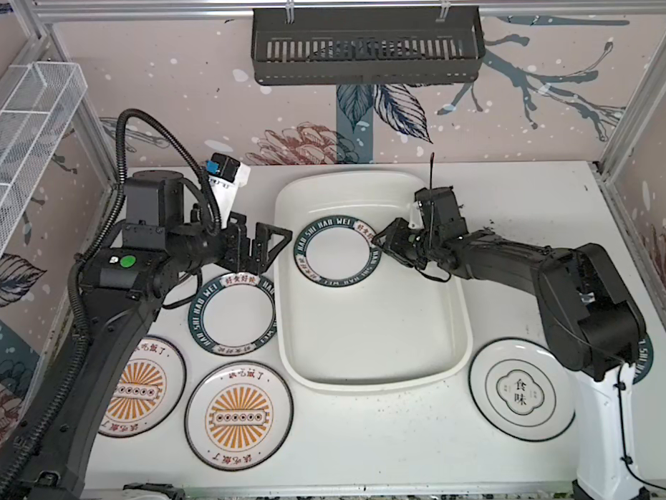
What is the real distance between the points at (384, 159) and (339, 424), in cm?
63.1
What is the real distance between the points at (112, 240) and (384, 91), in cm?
71.2
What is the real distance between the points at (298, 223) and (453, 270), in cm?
39.6
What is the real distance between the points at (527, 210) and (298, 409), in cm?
67.7
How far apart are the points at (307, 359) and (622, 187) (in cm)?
86.5
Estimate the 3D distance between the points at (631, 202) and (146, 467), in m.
1.14
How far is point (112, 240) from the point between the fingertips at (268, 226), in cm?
23.8
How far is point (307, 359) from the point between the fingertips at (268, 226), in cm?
29.1
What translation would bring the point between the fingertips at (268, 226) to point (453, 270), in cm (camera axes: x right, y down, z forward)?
28.5, 7.0, 5.0
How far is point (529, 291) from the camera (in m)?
0.62
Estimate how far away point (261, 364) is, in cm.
91.6
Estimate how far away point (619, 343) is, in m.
0.58
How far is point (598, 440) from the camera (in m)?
0.62
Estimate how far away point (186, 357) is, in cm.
93.4
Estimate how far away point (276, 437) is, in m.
0.84
